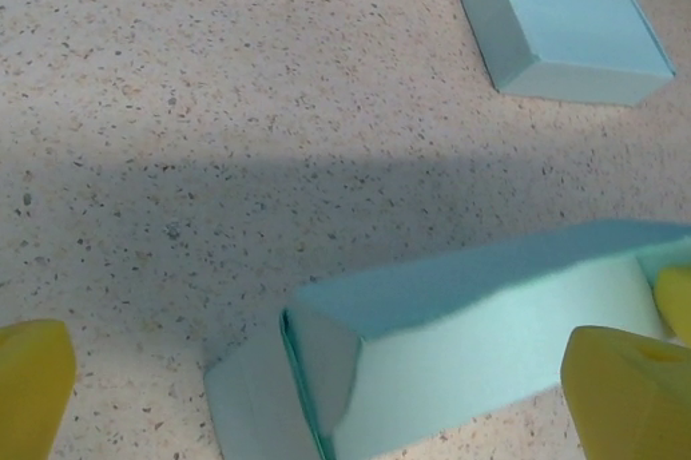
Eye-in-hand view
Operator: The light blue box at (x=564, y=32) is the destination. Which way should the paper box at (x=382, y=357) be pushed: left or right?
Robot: Right.
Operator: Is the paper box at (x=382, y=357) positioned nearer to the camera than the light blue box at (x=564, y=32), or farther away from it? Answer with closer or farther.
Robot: Closer.
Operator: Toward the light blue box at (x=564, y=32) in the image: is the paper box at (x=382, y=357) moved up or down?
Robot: Up.
